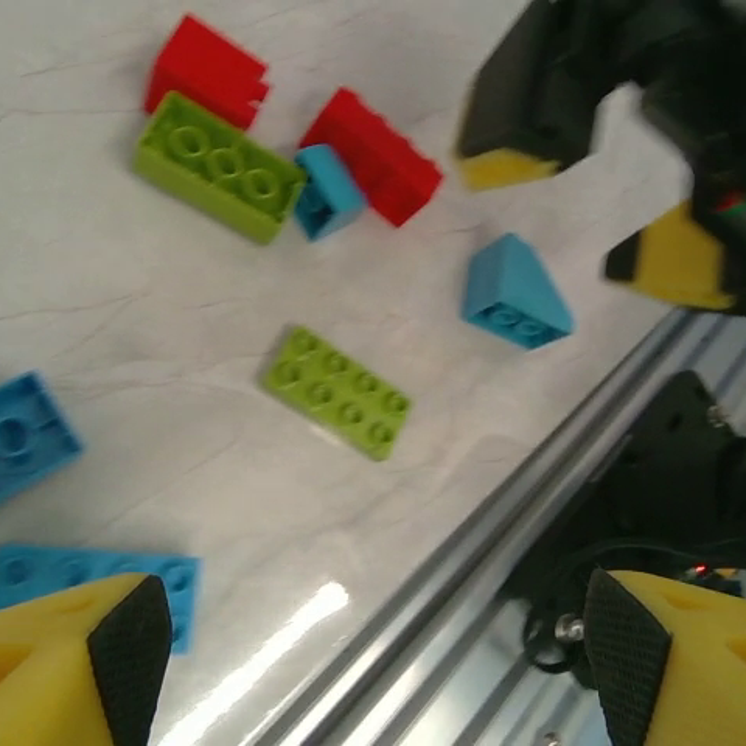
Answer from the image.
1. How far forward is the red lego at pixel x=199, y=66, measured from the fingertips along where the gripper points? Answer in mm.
206
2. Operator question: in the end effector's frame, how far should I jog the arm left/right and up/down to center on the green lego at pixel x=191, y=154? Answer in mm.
left 72 and up 45
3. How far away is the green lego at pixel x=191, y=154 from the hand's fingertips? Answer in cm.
20.7
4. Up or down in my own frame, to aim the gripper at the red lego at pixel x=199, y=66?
up
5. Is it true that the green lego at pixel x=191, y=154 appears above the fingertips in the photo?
yep
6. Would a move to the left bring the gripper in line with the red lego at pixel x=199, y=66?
yep
